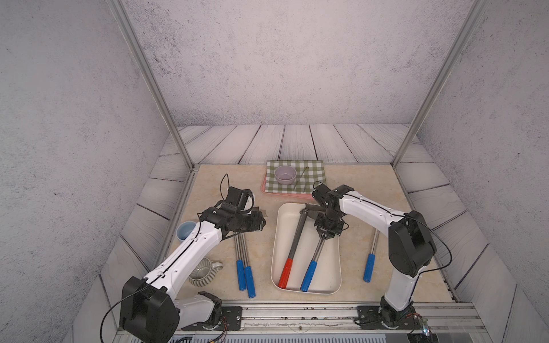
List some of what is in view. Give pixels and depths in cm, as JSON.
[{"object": "small purple bowl", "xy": [282, 173], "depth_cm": 114.0}, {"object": "green checkered cloth", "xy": [305, 169], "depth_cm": 118.8}, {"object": "grey ribbed ceramic cup", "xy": [203, 276], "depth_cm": 77.0}, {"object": "metal tongs on cloth", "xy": [306, 169], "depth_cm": 118.8}, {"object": "aluminium base rail", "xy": [258, 319], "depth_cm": 75.8}]
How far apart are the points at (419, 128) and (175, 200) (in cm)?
128.0
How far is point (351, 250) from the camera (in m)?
0.909
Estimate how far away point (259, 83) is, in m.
0.928
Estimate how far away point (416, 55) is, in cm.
84.4
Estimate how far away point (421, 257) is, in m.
0.496
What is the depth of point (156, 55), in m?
0.839
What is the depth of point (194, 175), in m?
1.218
